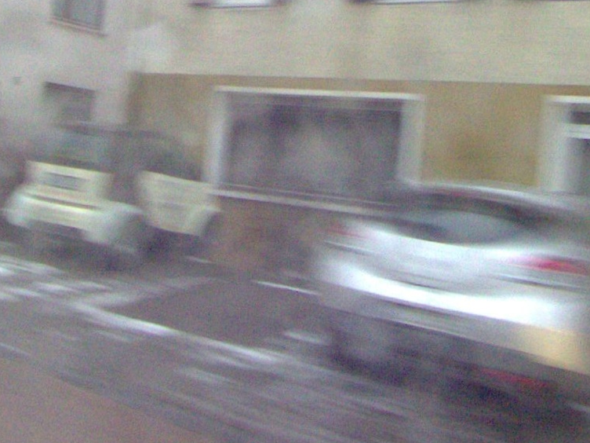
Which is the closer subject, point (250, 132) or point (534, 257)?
point (534, 257)

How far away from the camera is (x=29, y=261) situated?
8.32 meters

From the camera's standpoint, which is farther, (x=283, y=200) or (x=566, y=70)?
(x=283, y=200)

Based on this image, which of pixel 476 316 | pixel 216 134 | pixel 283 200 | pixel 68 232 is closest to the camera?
pixel 476 316

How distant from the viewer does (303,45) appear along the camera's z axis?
11074mm

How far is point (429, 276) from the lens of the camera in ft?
15.7

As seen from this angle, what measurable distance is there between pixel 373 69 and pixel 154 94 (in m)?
3.80

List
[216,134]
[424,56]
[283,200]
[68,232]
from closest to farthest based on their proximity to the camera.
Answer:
1. [68,232]
2. [424,56]
3. [283,200]
4. [216,134]

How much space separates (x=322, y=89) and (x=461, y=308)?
6.66m

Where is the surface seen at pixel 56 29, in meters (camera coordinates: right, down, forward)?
(-5.49, -4.24, 17.19)

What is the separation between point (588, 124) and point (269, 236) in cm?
429

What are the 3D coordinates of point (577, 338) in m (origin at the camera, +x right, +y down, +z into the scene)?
(1.60, 0.63, 4.66)

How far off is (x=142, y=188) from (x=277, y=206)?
7.82 ft

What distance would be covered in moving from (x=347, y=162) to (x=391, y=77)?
49.5 inches

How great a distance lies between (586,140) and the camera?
9.60 m

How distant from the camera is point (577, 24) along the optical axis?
9355 mm

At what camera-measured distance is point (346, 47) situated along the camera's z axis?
35.3ft

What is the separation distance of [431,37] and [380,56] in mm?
735

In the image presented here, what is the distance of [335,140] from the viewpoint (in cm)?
1150

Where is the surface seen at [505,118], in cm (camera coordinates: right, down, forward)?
(257, -122, 975)

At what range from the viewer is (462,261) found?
473cm

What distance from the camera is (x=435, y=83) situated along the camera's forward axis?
1015cm

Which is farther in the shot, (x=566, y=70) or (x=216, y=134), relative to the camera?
(x=216, y=134)
